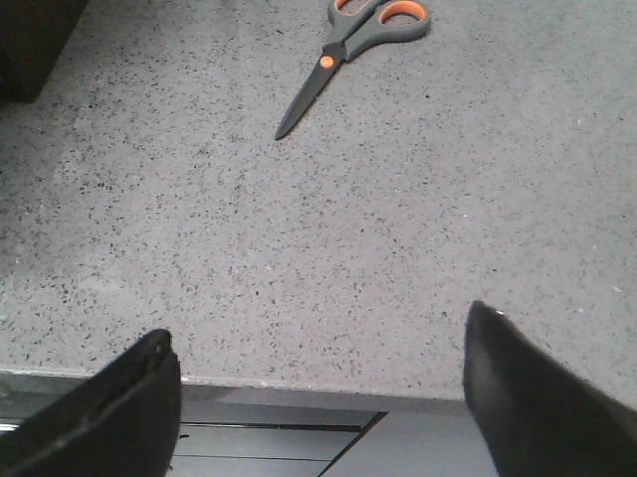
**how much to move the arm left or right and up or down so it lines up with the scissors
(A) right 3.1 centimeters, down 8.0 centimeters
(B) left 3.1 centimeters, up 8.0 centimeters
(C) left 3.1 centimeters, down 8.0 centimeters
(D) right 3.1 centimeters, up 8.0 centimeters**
(D) right 3.1 centimeters, up 8.0 centimeters

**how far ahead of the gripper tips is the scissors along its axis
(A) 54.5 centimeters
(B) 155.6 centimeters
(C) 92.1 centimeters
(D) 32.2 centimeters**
(D) 32.2 centimeters

